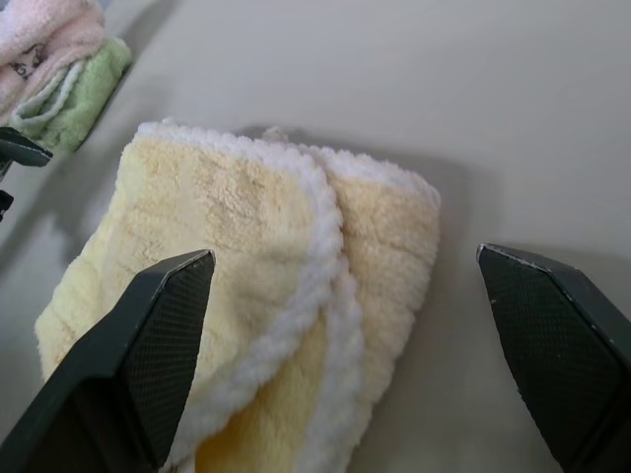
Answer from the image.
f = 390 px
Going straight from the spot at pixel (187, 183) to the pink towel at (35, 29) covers 29 centimetres.
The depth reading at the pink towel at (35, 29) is 31 centimetres.
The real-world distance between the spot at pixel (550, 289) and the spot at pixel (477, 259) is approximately 3 centimetres.
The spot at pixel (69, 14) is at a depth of 33 centimetres.
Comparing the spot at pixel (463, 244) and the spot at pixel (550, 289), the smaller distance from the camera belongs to the spot at pixel (550, 289).
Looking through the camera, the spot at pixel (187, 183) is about 15 centimetres away.
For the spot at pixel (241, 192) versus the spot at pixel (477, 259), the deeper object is the spot at pixel (241, 192).
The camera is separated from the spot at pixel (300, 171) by 12 centimetres.
